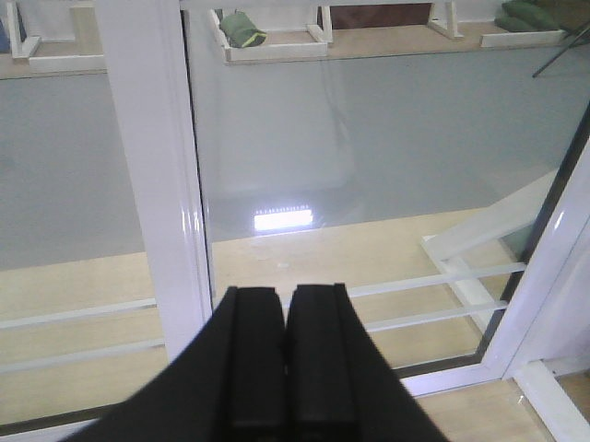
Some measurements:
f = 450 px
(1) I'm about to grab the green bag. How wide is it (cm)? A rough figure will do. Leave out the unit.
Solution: 4
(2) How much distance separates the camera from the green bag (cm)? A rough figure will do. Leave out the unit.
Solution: 49
